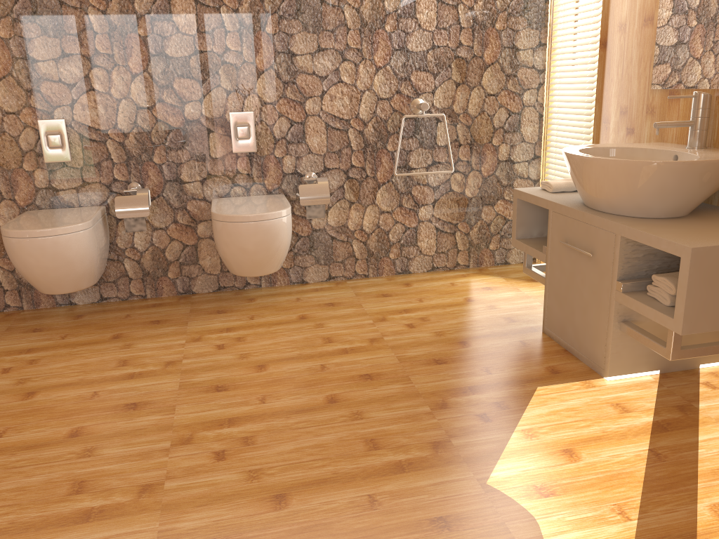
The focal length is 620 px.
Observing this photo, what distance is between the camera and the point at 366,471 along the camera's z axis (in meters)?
1.74

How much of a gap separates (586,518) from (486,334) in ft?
3.89

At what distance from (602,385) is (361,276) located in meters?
1.57

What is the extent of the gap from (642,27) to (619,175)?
0.94 m

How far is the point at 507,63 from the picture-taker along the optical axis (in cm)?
331

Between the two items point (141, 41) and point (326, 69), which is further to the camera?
point (326, 69)

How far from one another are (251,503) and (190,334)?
50.5 inches

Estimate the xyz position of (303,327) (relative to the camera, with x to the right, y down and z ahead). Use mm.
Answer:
(-252, 262, 2813)

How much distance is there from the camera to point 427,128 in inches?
131

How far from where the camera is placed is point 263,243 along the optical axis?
2.82 meters

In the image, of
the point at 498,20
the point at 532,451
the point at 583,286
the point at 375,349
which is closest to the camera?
the point at 532,451

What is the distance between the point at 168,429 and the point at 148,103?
1701 mm

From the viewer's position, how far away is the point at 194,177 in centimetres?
313

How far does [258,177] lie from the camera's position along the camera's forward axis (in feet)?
10.5

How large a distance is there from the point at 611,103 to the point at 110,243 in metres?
2.51

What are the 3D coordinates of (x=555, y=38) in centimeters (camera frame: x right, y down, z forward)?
(104, -124, 333)

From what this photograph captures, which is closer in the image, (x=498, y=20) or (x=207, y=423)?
(x=207, y=423)

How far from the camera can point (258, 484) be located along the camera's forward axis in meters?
1.70

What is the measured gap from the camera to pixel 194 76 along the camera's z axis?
3.01 m

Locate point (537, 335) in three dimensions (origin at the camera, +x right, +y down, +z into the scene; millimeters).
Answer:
(752, 280, 2632)

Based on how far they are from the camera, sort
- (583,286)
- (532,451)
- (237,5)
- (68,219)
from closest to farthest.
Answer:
(532,451)
(583,286)
(68,219)
(237,5)

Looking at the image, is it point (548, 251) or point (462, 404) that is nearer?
point (462, 404)

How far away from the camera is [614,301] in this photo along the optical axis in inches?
84.1
